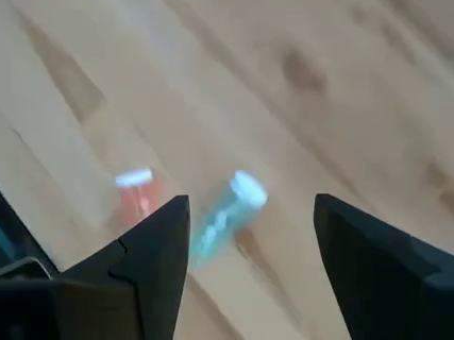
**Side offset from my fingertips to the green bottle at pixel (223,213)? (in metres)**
left 0.012 m

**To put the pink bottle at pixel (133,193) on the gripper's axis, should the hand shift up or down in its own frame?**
down

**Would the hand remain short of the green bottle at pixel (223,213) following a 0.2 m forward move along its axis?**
no

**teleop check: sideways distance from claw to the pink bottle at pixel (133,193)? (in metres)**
left 0.081 m

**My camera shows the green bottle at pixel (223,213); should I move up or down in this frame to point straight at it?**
down

